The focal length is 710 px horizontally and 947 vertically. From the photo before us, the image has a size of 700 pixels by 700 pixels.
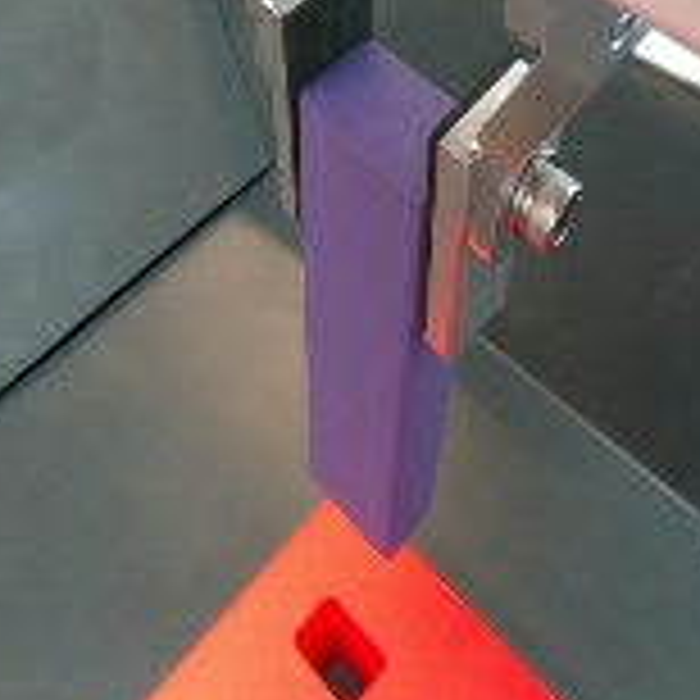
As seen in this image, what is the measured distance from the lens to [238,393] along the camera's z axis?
0.44m

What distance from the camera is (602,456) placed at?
40.3cm

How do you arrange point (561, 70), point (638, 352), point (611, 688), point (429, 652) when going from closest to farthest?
1. point (561, 70)
2. point (429, 652)
3. point (611, 688)
4. point (638, 352)

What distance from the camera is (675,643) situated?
0.34 m

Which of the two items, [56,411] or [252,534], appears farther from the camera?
[56,411]

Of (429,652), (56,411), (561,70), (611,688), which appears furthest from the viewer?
(56,411)

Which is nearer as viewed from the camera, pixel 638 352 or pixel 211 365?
pixel 638 352

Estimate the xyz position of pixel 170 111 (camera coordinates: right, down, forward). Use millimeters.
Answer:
(-129, -129, 516)

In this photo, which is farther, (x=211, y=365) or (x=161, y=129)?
(x=161, y=129)

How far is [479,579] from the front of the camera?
367mm

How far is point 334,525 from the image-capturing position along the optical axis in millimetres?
331

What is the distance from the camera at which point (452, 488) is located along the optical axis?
0.40 metres

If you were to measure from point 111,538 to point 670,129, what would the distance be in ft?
1.08

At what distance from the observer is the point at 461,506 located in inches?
15.39

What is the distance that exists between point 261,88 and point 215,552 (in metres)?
0.28

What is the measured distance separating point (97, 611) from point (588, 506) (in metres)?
0.27

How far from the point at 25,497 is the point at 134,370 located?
0.09 meters

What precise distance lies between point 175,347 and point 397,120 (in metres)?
0.35

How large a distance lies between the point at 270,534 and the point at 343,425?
221 millimetres

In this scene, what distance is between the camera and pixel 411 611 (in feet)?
1.01

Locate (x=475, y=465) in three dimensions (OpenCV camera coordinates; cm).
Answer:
(7.1, 5.0, 40.4)

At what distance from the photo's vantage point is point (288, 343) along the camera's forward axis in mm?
459

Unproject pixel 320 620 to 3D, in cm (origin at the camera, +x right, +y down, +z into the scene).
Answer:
(-1.3, 9.1, 31.5)
